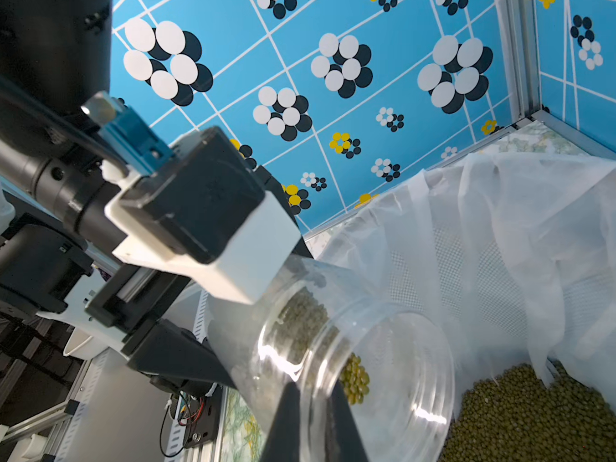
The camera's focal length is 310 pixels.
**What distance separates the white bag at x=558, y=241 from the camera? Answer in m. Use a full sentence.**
The range from the camera to the white bag at x=558, y=241 is 0.215 metres.

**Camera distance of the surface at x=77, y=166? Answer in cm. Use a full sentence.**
Looking through the camera, the surface at x=77, y=166 is about 15.4 centimetres away.

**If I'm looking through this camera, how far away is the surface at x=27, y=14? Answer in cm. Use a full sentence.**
From the lens, the surface at x=27, y=14 is about 9.8 centimetres away.

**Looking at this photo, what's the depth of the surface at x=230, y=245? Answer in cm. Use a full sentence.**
From the lens, the surface at x=230, y=245 is about 9.4 centimetres away.

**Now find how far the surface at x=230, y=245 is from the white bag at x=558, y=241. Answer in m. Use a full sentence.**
Going straight from the white bag at x=558, y=241 to the surface at x=230, y=245 covers 0.232 metres.

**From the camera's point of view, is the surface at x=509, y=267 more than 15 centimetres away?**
Yes

